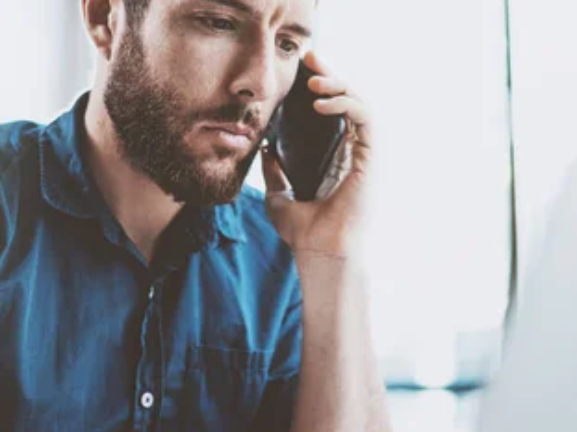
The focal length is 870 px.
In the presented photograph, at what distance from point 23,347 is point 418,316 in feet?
3.43

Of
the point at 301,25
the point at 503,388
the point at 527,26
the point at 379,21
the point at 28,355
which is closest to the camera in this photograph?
the point at 503,388

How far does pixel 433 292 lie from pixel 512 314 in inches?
60.4

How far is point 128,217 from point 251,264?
18 centimetres

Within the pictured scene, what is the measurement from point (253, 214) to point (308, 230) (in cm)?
15

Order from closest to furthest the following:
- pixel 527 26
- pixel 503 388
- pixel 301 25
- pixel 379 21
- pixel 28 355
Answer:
pixel 503 388, pixel 28 355, pixel 301 25, pixel 527 26, pixel 379 21

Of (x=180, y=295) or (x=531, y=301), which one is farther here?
(x=180, y=295)

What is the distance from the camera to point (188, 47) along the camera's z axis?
1064 millimetres

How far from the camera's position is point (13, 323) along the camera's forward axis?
911 mm

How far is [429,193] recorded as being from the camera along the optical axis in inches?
72.6

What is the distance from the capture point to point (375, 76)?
6.62 feet

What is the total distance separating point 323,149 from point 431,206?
77 centimetres

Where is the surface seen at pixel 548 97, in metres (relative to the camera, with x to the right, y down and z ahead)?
(0.47, -0.22, 1.66)

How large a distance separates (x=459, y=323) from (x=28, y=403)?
3.34ft

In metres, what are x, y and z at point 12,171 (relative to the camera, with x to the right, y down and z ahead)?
(-0.32, -0.05, 0.98)

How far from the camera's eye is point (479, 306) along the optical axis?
1.70m

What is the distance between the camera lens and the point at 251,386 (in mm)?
1077

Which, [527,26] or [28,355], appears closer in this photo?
[28,355]

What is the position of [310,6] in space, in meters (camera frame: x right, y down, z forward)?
(0.03, -0.26, 1.11)

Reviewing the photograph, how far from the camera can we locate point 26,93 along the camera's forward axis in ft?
8.48

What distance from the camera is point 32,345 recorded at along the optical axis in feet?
3.03

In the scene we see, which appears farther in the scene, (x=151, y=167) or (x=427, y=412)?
(x=427, y=412)

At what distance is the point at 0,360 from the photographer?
90 centimetres
